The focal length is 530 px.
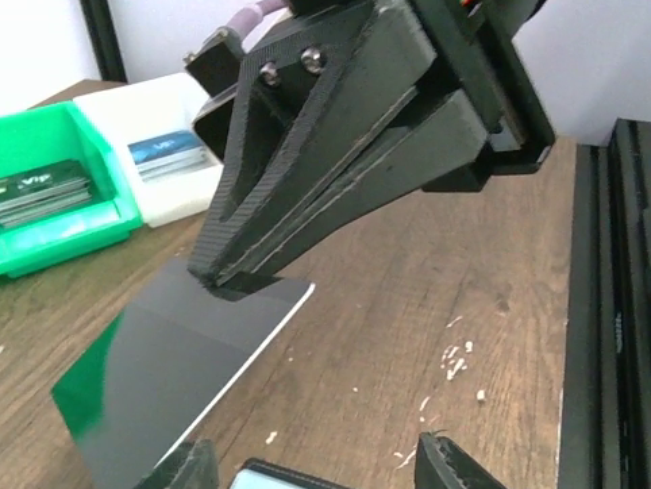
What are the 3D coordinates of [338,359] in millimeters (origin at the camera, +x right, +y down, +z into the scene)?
(8, 77, 350)

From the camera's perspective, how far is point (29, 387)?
1.105 feet

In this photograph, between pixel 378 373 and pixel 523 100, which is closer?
pixel 523 100

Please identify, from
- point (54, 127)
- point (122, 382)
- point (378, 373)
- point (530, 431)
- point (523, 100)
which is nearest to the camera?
point (122, 382)

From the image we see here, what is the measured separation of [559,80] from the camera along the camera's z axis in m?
0.633

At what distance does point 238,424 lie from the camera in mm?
310

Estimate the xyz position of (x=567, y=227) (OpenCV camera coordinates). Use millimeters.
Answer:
(212, -14, 468)

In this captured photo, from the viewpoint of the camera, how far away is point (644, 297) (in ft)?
1.265

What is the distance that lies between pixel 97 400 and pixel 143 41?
80.9 centimetres

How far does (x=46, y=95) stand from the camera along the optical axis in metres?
0.764

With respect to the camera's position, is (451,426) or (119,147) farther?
(119,147)

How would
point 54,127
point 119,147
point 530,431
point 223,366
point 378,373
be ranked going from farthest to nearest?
point 54,127 → point 119,147 → point 378,373 → point 530,431 → point 223,366

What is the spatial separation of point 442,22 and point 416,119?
2.3cm

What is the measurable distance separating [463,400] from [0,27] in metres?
0.719

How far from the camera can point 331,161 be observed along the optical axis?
5.09 inches

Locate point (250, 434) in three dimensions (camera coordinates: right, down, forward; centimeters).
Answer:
(-4.4, 11.2, 30.5)

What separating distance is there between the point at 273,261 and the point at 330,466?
0.647ft

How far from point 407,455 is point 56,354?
0.248m

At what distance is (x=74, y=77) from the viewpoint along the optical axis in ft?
2.648

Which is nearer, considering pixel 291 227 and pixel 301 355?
pixel 291 227

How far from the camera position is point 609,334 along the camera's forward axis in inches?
14.39

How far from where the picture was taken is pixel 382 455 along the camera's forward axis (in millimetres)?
291

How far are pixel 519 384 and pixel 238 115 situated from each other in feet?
0.853
